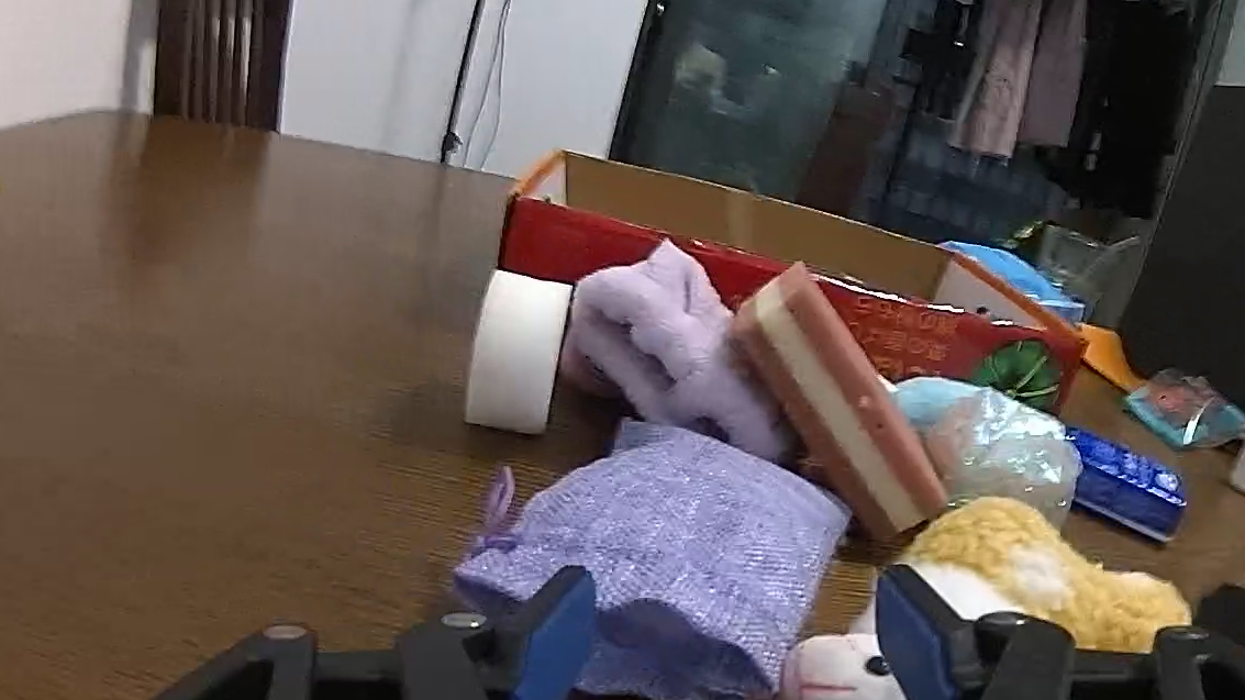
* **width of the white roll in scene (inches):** 1.2
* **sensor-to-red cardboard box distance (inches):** 16.5
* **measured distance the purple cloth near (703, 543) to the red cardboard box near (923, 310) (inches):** 10.0
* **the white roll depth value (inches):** 11.0
